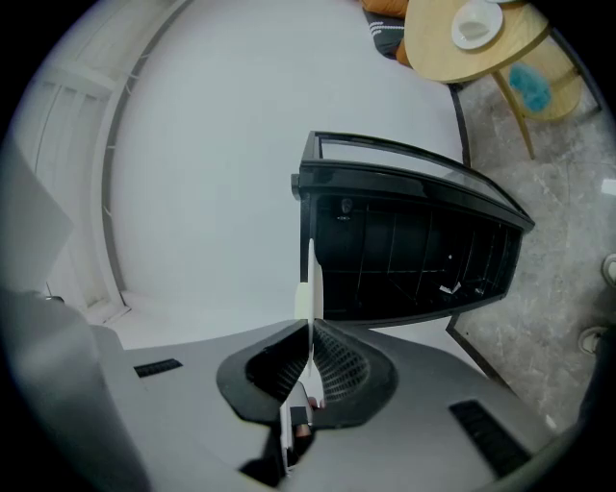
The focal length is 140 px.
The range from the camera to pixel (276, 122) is 613 millimeters.
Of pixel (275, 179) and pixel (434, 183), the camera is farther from pixel (275, 179).
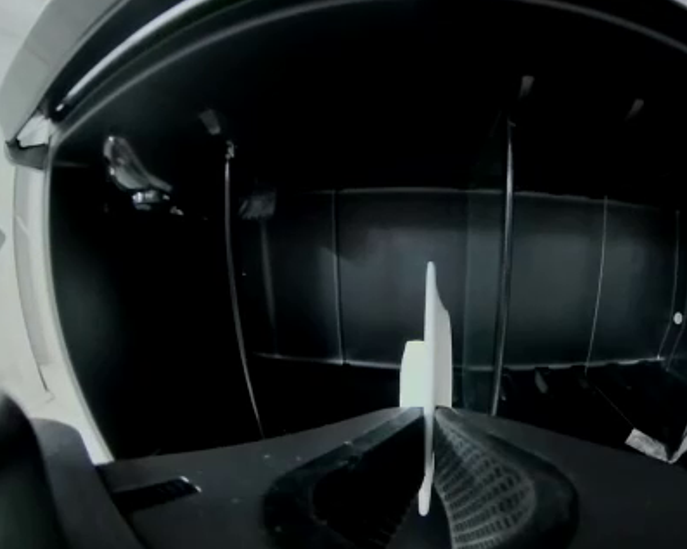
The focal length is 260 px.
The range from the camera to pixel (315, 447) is 69 millimeters.
